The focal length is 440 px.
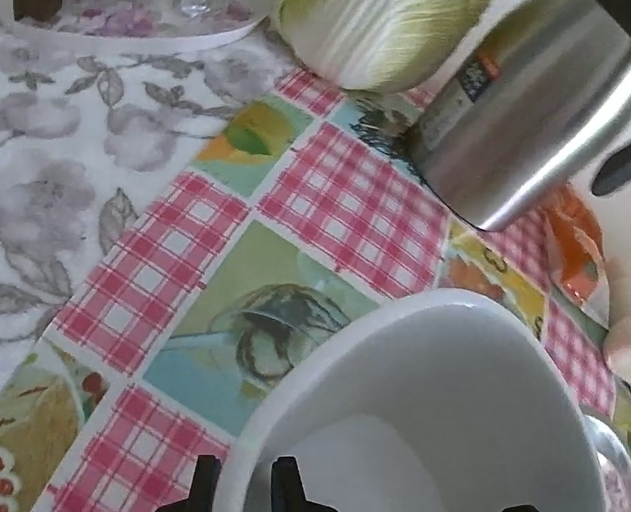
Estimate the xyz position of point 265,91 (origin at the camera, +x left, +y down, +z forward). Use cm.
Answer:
(3.4, -13.3, 33.2)

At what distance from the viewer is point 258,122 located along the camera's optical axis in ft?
1.00

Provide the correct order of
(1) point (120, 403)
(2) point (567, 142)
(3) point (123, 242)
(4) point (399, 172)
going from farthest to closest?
(4) point (399, 172) > (2) point (567, 142) > (3) point (123, 242) > (1) point (120, 403)

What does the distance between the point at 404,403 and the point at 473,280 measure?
0.21m

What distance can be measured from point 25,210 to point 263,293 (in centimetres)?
14.1

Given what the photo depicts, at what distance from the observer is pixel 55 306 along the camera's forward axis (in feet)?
0.60

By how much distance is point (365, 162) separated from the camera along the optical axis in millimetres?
335

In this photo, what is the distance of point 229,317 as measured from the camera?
22.0cm

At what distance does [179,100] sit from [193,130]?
0.03 metres

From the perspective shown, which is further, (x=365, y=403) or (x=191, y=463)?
(x=191, y=463)

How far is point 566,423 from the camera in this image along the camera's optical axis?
11.0 centimetres

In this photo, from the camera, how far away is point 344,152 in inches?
12.97

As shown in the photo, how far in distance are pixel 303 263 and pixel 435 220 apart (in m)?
0.13

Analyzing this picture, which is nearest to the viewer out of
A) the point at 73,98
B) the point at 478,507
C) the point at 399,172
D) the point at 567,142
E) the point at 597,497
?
the point at 597,497

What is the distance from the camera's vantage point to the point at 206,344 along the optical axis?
0.680 feet

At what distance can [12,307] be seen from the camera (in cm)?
17.3

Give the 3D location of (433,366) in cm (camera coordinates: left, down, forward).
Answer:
(-3.5, 3.0, 12.1)

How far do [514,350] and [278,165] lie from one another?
0.686ft

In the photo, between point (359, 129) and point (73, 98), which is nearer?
point (73, 98)

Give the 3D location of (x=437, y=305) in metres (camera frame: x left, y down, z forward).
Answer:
(-0.030, 0.011, 0.106)

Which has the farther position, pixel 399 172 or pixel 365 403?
pixel 399 172

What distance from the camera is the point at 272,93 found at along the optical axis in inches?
13.18

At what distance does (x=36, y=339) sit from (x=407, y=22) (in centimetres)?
31.2
